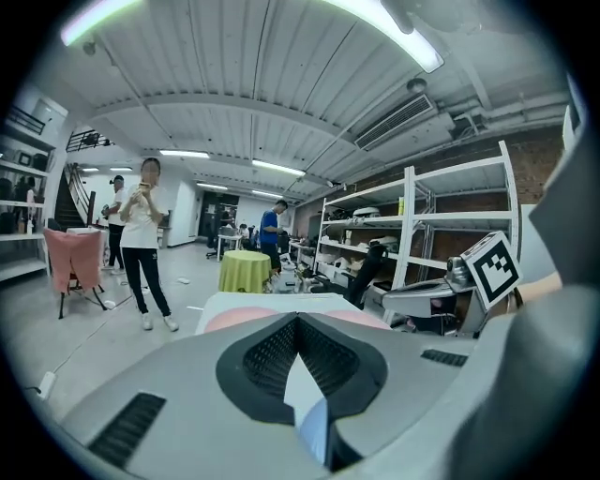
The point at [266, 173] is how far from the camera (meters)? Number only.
4.42
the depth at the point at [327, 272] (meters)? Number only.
3.85
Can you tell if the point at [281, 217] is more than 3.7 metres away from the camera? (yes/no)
Yes
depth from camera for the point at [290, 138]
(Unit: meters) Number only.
2.45
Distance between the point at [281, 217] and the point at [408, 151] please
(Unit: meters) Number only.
5.68
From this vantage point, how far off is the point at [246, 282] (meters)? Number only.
1.55
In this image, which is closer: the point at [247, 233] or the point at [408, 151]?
point at [408, 151]
